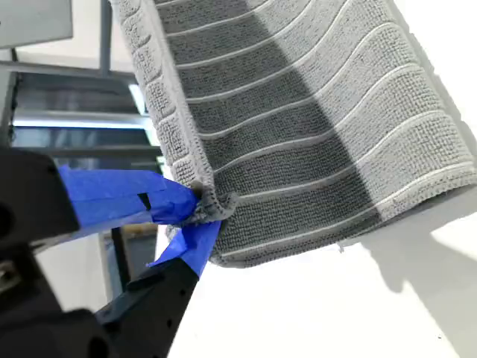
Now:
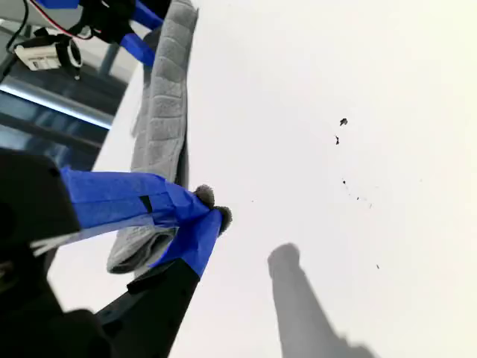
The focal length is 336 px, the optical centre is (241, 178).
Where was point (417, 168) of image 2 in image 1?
out of view
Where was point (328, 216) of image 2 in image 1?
out of view
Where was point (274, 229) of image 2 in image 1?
out of view
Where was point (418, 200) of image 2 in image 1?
out of view
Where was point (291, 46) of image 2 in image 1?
out of view
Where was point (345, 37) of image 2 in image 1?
out of view
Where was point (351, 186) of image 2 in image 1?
out of view
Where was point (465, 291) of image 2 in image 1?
out of view
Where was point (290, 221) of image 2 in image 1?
out of view
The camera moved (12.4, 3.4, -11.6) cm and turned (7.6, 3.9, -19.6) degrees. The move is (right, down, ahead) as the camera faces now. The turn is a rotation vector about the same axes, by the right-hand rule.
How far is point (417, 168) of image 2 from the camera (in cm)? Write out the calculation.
In image 1: out of view, so can't triangulate
Depth by eye ≈ 11.4 cm
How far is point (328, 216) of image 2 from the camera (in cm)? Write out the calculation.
In image 1: out of view, so can't triangulate
Depth by eye ≈ 14.0 cm
